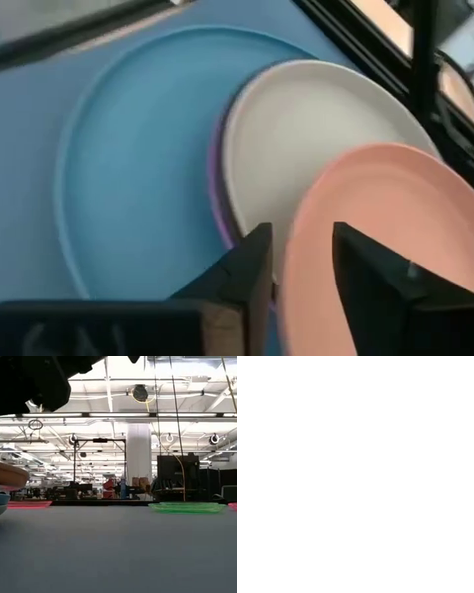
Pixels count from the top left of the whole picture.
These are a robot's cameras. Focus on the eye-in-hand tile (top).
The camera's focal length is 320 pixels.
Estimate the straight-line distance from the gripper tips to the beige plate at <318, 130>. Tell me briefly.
About 4.9 in from the beige plate at <318, 130>.
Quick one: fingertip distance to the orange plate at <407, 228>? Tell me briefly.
My estimate: 4.7 in.
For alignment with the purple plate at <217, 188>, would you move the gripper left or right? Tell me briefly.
Looks like left.
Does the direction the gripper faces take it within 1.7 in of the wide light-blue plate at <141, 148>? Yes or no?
no
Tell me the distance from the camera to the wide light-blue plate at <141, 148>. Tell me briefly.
I'd estimate 7.0 in.
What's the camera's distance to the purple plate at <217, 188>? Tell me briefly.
It's about 6.2 in away.
